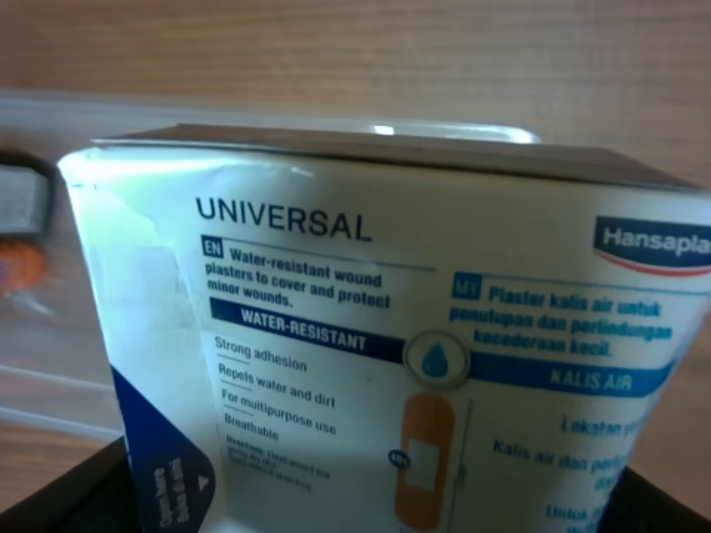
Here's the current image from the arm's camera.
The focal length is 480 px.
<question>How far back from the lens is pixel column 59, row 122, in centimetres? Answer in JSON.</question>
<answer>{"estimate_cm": 29.1}</answer>
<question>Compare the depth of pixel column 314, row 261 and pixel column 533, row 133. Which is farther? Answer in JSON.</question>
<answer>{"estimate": "pixel column 533, row 133"}</answer>
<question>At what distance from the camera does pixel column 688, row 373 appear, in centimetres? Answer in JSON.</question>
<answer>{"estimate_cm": 24.5}</answer>
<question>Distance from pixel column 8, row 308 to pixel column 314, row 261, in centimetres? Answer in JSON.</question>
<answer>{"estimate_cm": 33.5}</answer>
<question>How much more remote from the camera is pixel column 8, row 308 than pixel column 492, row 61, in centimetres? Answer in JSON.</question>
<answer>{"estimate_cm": 6.2}</answer>
